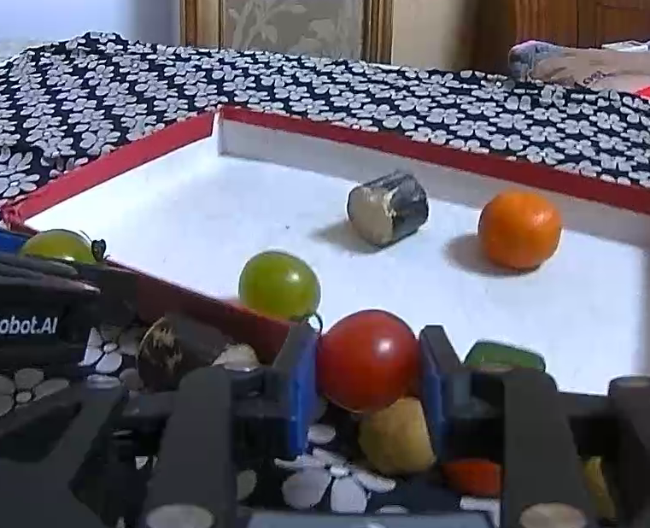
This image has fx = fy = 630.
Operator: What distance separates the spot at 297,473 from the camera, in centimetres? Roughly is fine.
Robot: 20 cm
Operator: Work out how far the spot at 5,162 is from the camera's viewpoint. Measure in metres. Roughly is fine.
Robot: 0.45 m
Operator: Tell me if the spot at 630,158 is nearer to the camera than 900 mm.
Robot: yes
